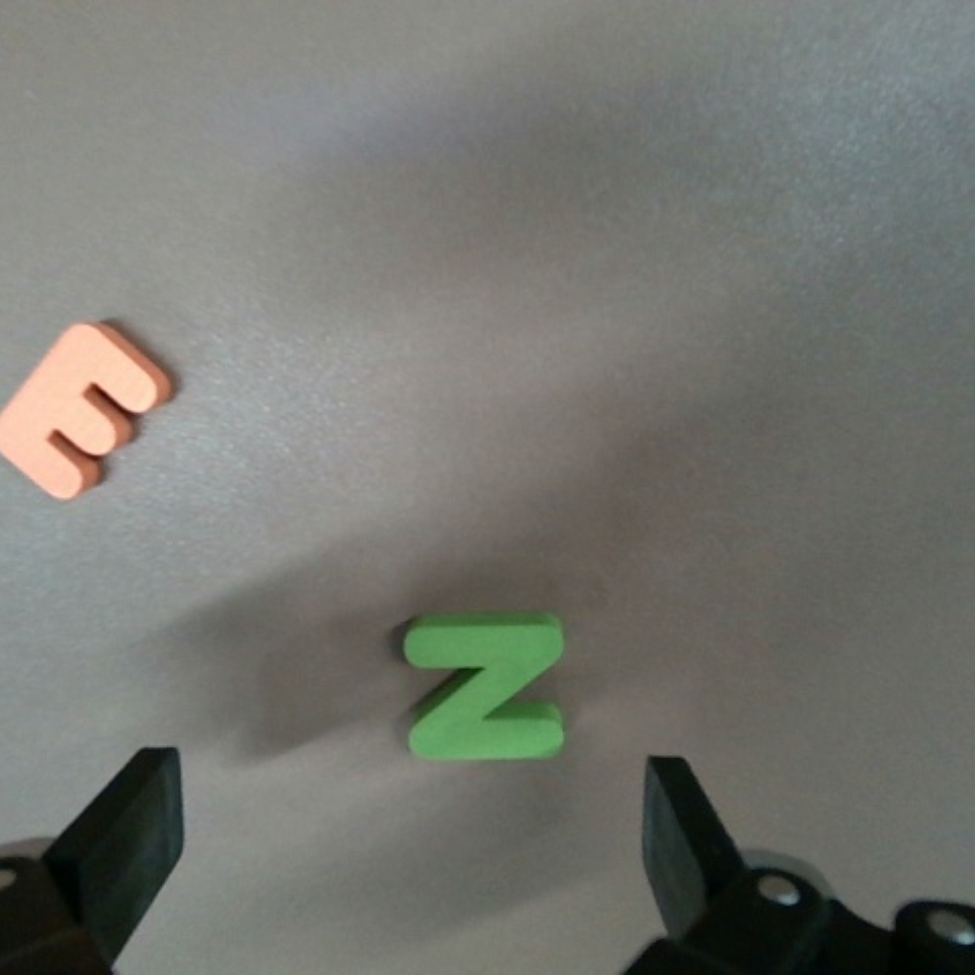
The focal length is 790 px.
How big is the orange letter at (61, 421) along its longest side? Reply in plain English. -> Roughly 3.3 cm at its longest.
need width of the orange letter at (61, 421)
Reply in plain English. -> It measures about 2.0 cm.
